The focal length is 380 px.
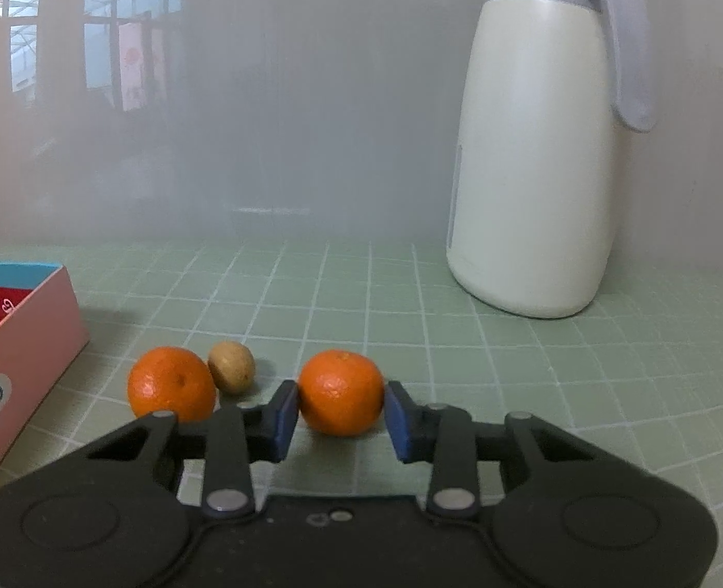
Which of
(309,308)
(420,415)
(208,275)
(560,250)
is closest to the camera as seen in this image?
(420,415)

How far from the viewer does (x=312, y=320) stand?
0.241m

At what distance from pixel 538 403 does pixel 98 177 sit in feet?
1.521

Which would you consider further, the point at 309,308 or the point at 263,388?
the point at 309,308

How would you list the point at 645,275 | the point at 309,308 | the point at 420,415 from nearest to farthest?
the point at 420,415 → the point at 309,308 → the point at 645,275

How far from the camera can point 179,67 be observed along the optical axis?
0.291m

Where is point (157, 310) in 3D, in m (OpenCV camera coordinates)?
(-0.141, 0.011, 0.243)

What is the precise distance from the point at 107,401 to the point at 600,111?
31.7 cm

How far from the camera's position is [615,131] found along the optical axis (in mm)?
177

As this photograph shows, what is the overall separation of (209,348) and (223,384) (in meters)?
0.048

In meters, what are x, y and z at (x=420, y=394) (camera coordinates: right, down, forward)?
(0.030, 0.051, 0.190)

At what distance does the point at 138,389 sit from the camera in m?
0.139

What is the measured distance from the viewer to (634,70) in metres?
0.122

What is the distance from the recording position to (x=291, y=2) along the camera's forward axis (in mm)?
260

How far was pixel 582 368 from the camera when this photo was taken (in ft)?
0.672

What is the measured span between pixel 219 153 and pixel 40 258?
0.236 m

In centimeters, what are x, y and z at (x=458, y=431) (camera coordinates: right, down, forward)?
(2.3, 3.2, 8.3)

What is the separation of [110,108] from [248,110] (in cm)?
16.3

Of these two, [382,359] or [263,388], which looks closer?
[263,388]

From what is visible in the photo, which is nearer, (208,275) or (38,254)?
(208,275)

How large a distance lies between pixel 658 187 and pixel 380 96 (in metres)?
0.302

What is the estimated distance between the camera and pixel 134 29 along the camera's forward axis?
0.874ft

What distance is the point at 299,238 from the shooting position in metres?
0.342
